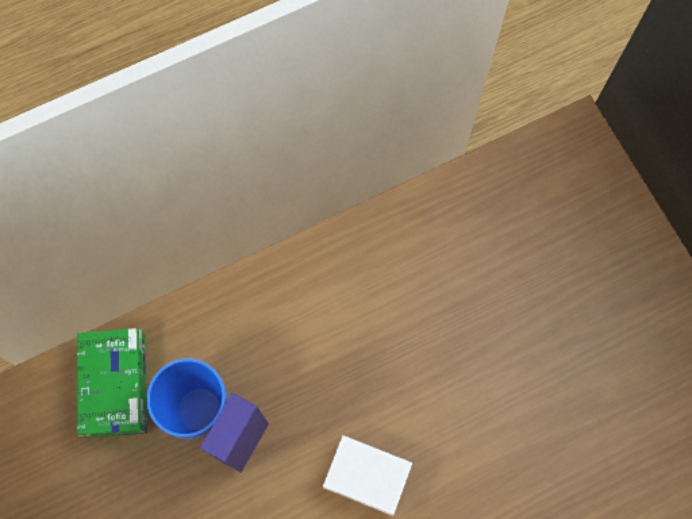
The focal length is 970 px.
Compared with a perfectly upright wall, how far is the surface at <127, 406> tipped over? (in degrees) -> 90
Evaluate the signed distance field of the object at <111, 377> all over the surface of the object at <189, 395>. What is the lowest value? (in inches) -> 1.0
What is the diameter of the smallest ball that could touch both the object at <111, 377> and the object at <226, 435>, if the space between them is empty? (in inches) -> 3.6
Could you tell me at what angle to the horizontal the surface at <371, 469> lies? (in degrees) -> 0
